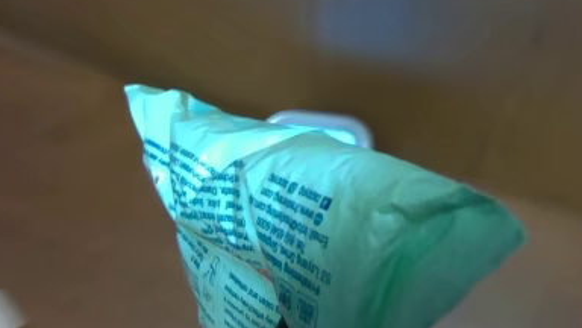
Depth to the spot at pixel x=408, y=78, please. It's about 15.2 inches away.
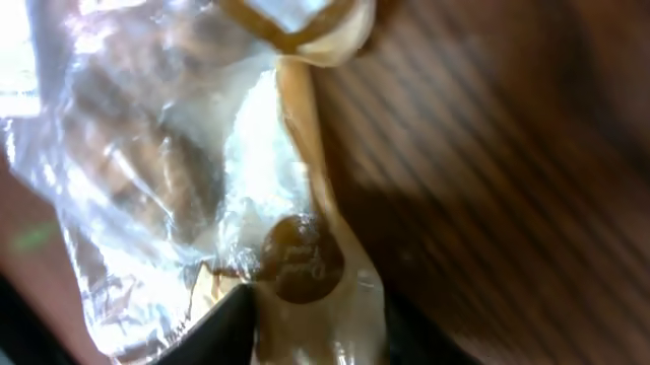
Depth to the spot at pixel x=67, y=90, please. It's about 4.2 inches away.
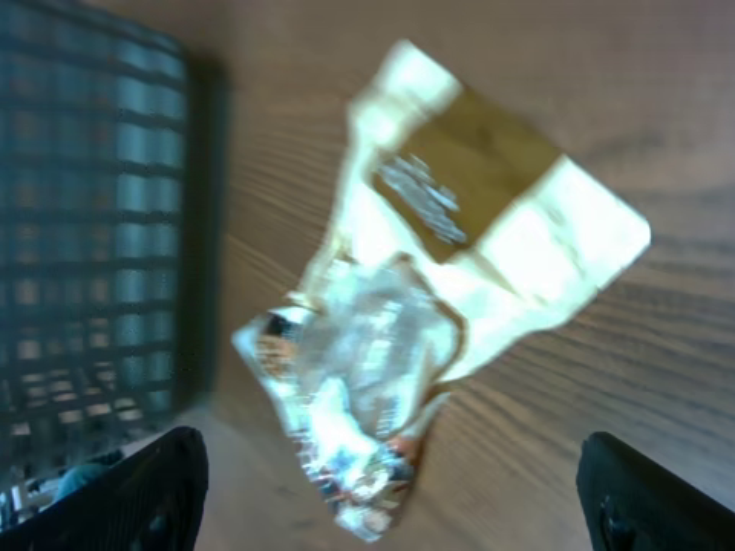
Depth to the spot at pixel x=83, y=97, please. It's about 13.6 inches away.
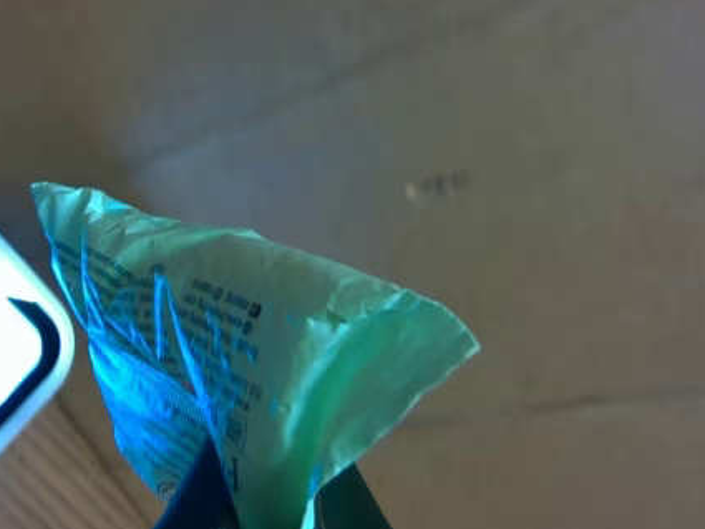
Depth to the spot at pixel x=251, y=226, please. It's about 8.3 inches away.
